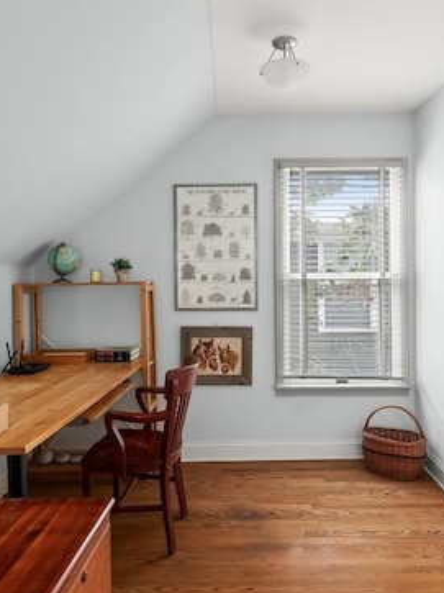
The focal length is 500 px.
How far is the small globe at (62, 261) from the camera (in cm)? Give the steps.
Edges: (62, 241), (62, 280)
Real size ≈ 25.3 cm
Apparent size = 280 − 241 = 39 px
Depth = focal length × real size ÷ apparent size = 500 × 25.3 ÷ 39 = 324.4 cm
